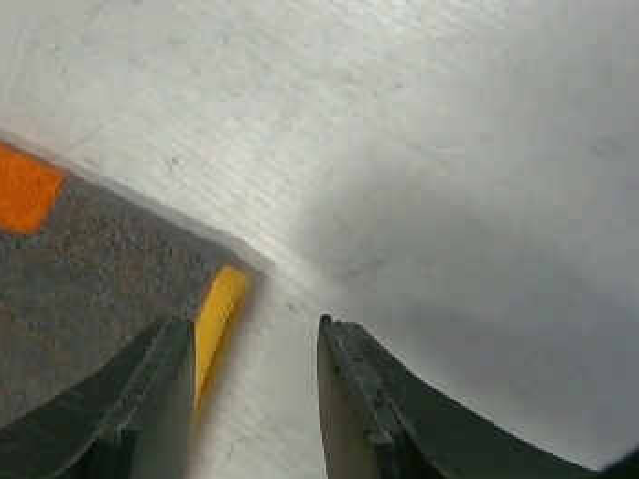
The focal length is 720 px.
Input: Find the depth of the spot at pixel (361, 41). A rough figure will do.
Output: 7 in
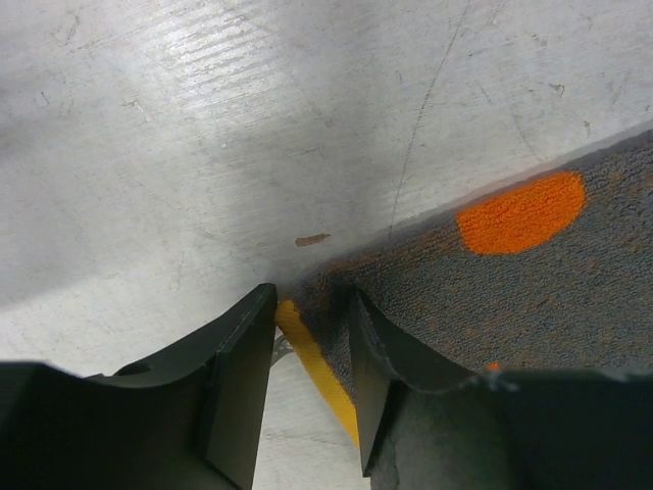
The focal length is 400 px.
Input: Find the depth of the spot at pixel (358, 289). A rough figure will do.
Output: 5 in
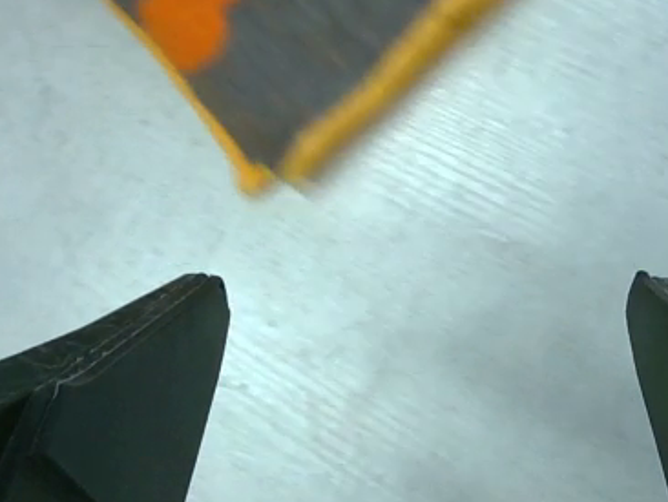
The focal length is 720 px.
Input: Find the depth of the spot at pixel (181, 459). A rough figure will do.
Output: 5 in
